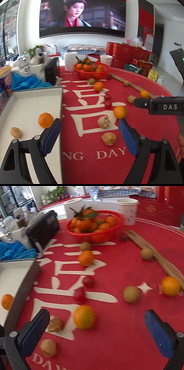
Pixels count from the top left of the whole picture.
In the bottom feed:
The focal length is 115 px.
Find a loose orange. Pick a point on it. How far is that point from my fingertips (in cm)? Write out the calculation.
Where the fingertips would meet: at (98, 308), depth ~ 12.9 cm
Loose orange: at (83, 317), depth ~ 15.3 cm
Ahead = object depth - fingertip depth = 15.3 - 12.9 = 2.4 cm
Right of the fingertips ~ -1.9 cm
Down from the fingertips ~ 2.0 cm
Total distance = sqrt(ahead**2 + right**2 + down**2) = sqrt(2.4**2 + (-1.9)**2 + 2.0**2) = 3.7 cm
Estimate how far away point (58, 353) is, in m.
0.15
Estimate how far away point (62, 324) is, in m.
0.18
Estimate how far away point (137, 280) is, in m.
0.21
